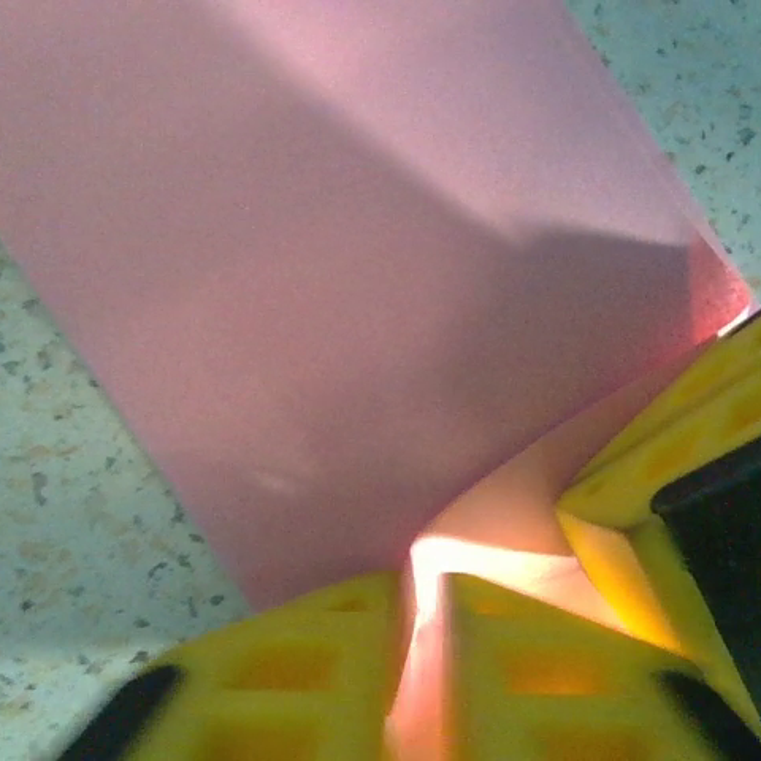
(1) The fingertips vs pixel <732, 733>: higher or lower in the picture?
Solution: higher
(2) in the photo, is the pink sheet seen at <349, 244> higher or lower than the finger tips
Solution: higher
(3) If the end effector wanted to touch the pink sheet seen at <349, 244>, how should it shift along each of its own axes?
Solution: left: 0.5 in, up: 1.8 in and forward: 1.2 in
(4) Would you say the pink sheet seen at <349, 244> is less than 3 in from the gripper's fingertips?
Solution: yes
